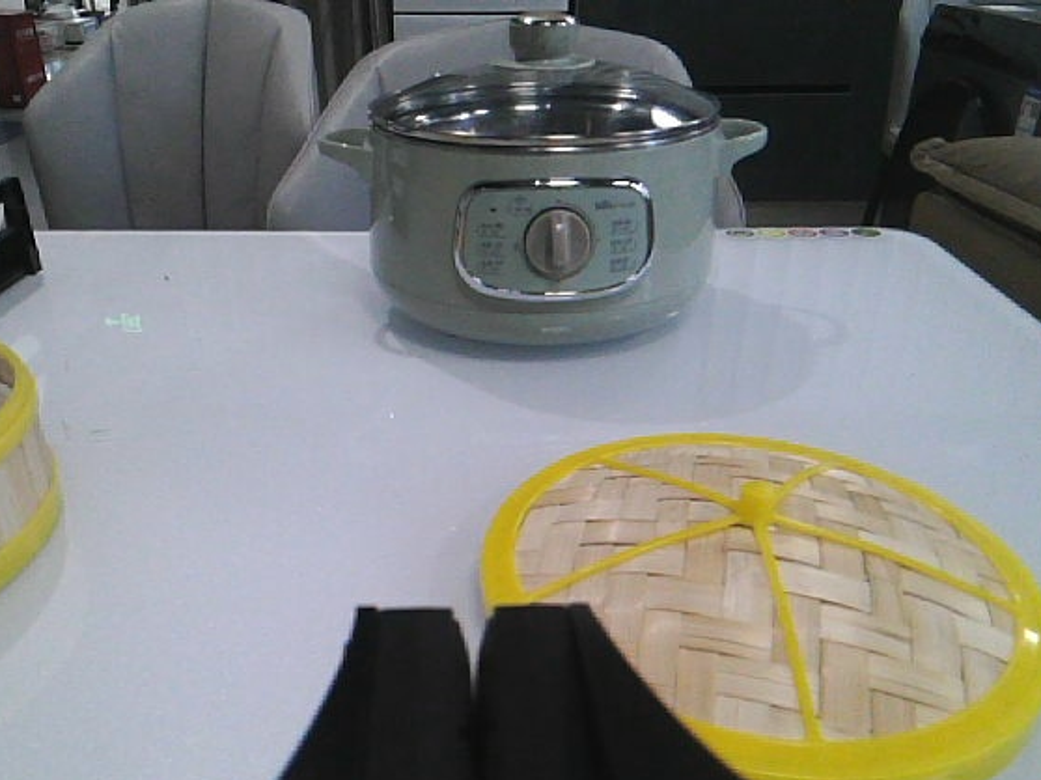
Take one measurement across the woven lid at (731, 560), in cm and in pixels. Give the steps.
Real size ≈ 21.4 cm
Opposite edges: (577, 455), (1013, 753)
Size in pixels = sqrt((1013 - 577)^2 + (753 - 455)^2) = 528 px
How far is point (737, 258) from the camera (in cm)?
78.1
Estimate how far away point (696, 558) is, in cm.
35.4
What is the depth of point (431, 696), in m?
0.10
